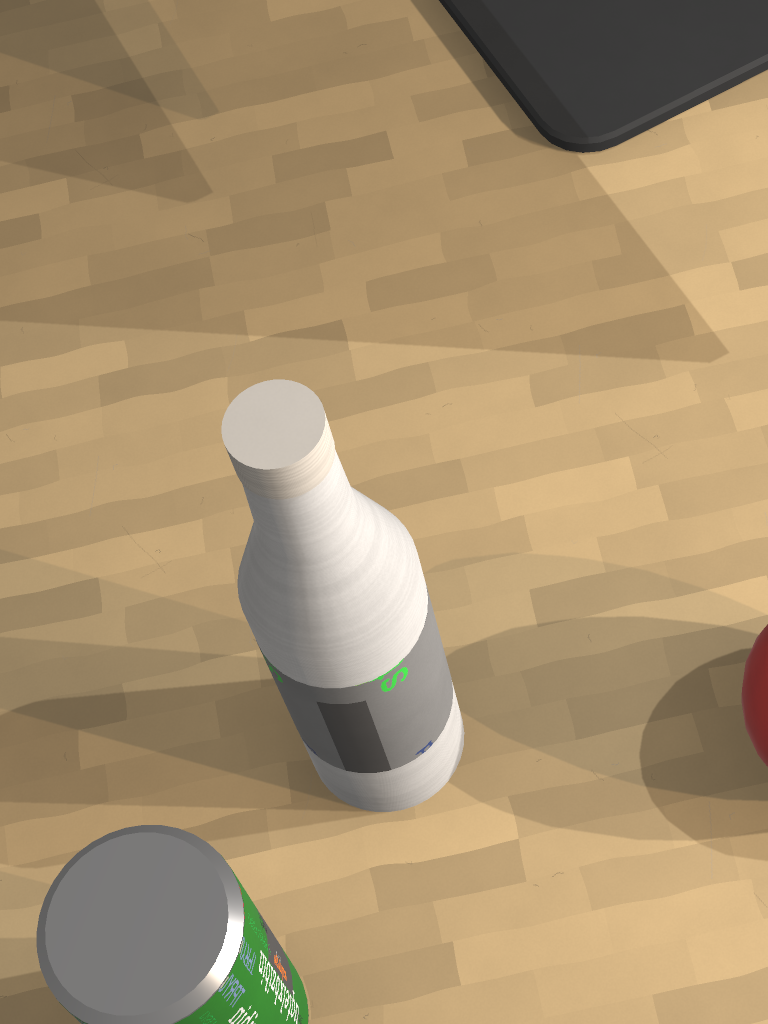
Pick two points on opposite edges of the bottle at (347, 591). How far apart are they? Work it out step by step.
Real size ≈ 5.8 cm
Opposite edges: (247, 620), (421, 570)
Size in the image = √((421 - 247)² + (620 - 570)²) = 181 px
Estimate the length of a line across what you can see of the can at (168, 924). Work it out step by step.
Real size ≈ 7.4 cm
Opposite edges: (38, 924), (266, 924)
Size in the image = 266 - 38 = 228 px
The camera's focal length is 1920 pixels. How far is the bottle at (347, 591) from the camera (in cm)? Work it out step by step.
Depth = focal length × real size / size in the image = 1920 × 5.8 / 181 = 61.5 cm
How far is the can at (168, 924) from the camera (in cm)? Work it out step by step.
Depth = focal length × real size / size in the image = 1920 × 7.4 / 228 = 62.3 cm
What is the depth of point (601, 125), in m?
0.86
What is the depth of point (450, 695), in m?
0.70
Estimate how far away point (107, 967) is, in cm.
58.5
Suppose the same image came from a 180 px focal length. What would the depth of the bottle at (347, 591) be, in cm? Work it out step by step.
Depth = focal length × real size / size in the image = 180 × 5.8 / 181 = 5.8 cm
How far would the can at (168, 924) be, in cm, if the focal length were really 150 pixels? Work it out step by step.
Depth = focal length × real size / size in the image = 150 × 7.4 / 228 = 4.9 cm
